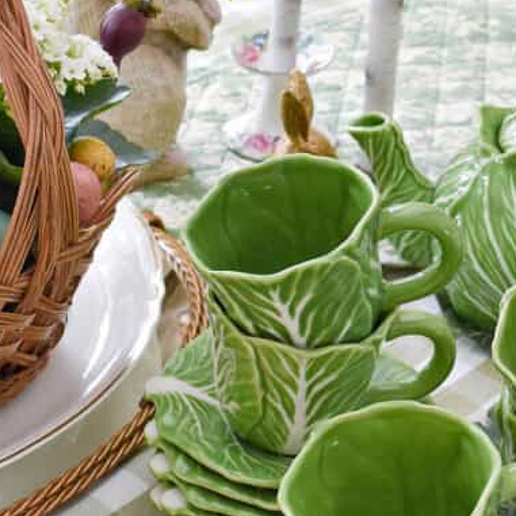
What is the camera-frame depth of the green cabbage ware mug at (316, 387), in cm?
73.5
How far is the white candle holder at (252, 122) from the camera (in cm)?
114.7
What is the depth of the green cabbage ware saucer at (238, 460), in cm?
75.5
